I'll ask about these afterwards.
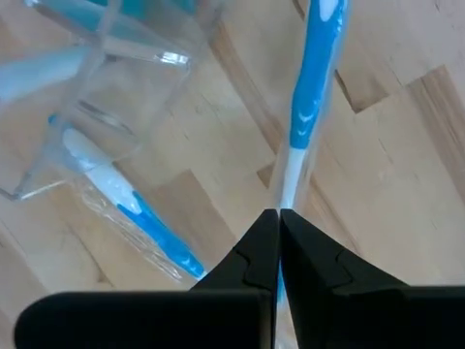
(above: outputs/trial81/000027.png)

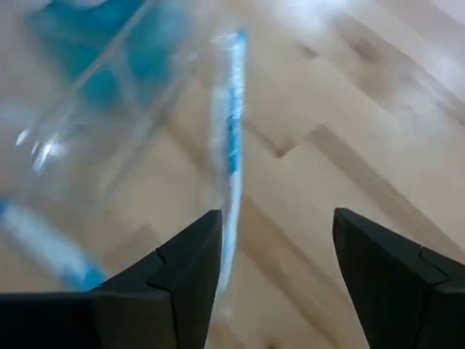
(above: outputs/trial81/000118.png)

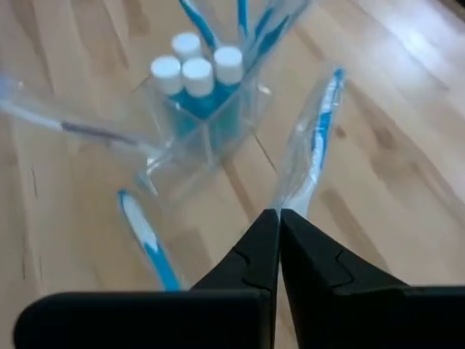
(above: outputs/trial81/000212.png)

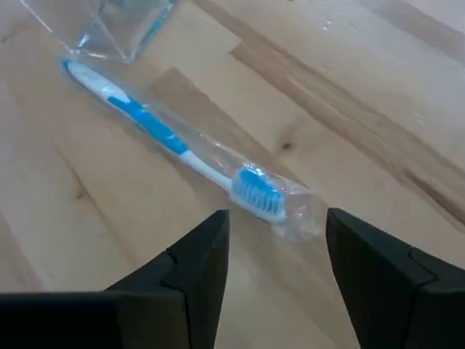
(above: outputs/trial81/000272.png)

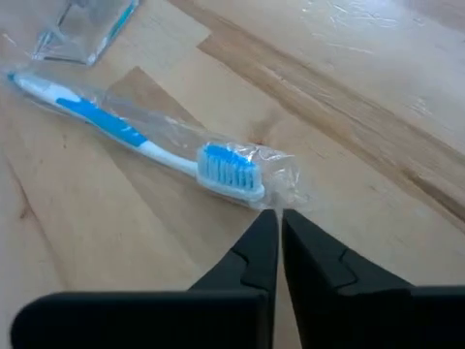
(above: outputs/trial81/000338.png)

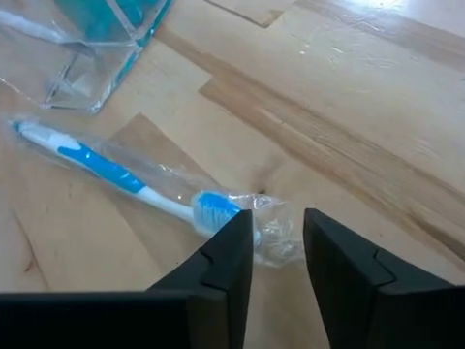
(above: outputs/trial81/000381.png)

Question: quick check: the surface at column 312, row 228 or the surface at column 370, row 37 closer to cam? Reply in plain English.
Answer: It's the surface at column 312, row 228.

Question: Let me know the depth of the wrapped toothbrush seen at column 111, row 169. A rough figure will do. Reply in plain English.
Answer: Depth: 17 centimetres.

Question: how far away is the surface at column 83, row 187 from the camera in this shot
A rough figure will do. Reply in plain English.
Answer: Roughly 17 centimetres.

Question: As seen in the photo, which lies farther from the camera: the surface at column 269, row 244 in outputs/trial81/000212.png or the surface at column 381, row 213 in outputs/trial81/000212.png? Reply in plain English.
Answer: My answer is the surface at column 381, row 213 in outputs/trial81/000212.png.

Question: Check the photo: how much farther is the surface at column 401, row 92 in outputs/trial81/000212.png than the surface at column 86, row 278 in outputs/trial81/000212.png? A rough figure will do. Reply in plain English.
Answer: It's 8 centimetres deeper.

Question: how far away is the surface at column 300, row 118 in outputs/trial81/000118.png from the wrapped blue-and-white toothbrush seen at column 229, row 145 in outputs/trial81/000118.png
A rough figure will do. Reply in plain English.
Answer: Just about 5 centimetres.

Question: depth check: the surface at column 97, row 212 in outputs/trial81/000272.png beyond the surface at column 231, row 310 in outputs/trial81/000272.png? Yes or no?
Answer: yes

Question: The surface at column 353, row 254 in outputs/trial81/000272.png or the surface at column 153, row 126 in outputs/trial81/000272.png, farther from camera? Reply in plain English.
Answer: The surface at column 153, row 126 in outputs/trial81/000272.png is further away.

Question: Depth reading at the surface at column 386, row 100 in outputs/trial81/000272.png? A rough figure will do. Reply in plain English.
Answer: 17 centimetres from the camera.

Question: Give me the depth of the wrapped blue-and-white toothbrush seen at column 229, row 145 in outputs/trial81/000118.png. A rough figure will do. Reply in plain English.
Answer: About 20 centimetres.

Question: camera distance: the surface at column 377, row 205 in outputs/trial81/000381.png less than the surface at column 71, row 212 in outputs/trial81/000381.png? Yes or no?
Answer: yes

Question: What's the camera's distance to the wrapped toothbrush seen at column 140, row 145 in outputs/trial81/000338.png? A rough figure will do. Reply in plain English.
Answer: 15 centimetres or so.

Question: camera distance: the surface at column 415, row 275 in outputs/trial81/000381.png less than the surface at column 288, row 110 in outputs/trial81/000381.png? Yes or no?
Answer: yes

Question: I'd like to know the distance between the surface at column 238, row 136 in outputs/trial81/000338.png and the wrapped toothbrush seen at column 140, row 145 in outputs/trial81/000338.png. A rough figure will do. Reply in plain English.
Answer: They're about 5 centimetres apart.

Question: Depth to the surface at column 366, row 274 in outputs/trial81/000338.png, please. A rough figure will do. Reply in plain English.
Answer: It's roughly 6 centimetres from the lens.

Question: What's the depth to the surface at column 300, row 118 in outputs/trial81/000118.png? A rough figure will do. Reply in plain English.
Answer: 22 centimetres from the camera.

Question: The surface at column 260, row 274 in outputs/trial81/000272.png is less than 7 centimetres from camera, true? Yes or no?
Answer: no

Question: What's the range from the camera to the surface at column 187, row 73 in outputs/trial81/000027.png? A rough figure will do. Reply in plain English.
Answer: Roughly 16 centimetres.

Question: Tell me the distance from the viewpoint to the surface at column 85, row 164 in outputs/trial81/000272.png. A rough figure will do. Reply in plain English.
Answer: Roughly 19 centimetres.

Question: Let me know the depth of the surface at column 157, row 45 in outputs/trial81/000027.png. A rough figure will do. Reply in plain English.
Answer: Roughly 16 centimetres.

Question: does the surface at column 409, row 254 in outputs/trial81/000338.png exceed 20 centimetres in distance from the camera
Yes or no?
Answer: no

